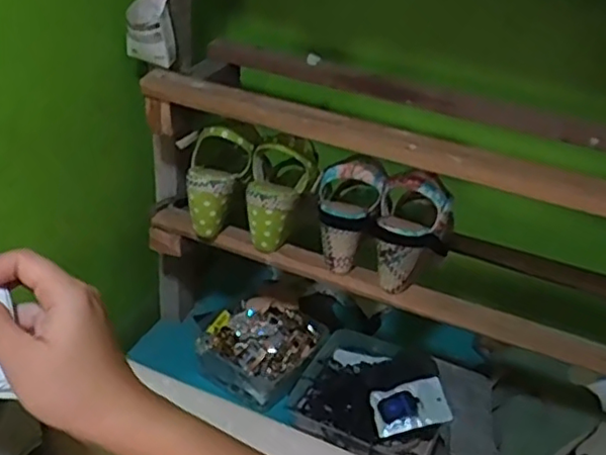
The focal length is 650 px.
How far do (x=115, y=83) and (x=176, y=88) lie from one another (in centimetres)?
13.8

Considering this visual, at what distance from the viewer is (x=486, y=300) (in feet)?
3.878

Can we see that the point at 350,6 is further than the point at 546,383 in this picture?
Yes

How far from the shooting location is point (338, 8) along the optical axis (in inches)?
46.60

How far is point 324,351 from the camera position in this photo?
0.983 meters

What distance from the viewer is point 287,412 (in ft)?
2.795

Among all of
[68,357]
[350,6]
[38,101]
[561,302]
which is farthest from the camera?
[350,6]

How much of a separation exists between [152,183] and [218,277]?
245 millimetres

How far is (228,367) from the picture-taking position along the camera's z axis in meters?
0.926

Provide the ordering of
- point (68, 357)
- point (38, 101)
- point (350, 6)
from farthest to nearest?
point (350, 6)
point (38, 101)
point (68, 357)

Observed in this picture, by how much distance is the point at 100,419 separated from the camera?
34.1cm

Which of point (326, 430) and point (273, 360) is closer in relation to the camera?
point (326, 430)

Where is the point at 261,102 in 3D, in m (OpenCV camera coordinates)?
(-0.049, -0.146, 0.763)

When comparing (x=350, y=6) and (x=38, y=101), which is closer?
(x=38, y=101)

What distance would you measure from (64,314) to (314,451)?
0.439 metres

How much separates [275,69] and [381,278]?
13.77 inches

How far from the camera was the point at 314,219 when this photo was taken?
84.9 centimetres

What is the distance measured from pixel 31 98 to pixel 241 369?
45.2cm

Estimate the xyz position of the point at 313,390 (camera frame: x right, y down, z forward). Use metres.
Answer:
(0.014, 0.228, 0.907)

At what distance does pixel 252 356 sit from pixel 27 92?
0.464m

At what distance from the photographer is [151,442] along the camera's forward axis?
1.134 ft

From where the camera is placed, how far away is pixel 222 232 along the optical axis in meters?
0.857

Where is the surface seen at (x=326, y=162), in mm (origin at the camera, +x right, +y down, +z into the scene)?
(32, -89, 884)
